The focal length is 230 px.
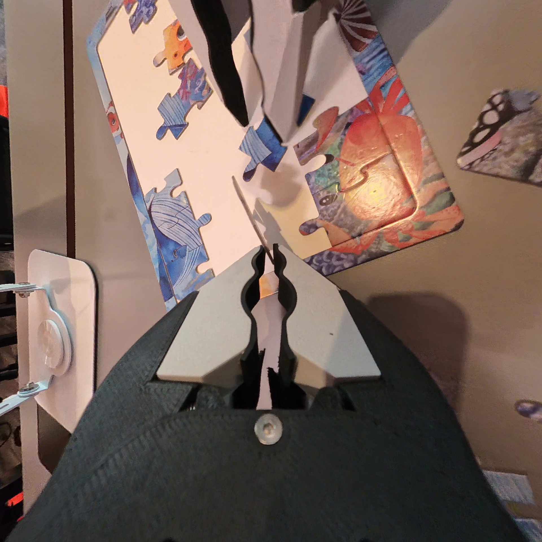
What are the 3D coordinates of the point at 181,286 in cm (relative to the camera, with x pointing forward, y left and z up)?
(19.6, 7.7, -1.3)

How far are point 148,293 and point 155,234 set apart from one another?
56mm

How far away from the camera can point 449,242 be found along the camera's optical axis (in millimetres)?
113

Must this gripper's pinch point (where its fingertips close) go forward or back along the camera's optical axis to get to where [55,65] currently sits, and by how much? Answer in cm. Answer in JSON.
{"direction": "forward", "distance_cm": 10.9}

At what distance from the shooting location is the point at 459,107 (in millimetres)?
108

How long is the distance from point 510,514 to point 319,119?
0.738 ft

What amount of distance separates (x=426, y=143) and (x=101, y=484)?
16.7 cm

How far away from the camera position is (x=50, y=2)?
0.26 meters

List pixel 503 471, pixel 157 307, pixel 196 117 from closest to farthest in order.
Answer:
pixel 503 471 < pixel 196 117 < pixel 157 307

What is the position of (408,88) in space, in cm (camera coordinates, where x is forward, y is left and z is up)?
(11.6, -7.0, 9.3)

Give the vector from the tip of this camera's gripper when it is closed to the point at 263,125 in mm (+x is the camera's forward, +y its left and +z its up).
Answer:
(1, 5, 82)

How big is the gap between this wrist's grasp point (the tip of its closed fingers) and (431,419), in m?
0.12

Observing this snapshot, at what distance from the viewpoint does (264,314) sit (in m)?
0.16

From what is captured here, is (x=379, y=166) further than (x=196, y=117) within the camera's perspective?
No

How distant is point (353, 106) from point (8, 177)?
4.599 feet

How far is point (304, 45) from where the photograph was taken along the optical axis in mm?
90

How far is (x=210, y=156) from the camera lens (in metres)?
0.17

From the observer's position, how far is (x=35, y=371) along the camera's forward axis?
32.8 cm

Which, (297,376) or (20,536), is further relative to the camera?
(297,376)

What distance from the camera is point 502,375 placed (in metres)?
0.11

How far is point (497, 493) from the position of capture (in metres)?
0.11

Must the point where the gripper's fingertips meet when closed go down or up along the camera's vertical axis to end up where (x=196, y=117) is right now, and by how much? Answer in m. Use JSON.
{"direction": "up", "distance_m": 0.103}

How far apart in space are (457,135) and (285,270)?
0.10 m

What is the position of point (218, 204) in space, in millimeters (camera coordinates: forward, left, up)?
(173, 40, 50)

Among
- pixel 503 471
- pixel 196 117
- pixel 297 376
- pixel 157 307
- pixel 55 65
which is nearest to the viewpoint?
pixel 297 376

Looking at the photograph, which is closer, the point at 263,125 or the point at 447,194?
the point at 447,194

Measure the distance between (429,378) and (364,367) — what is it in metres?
0.02
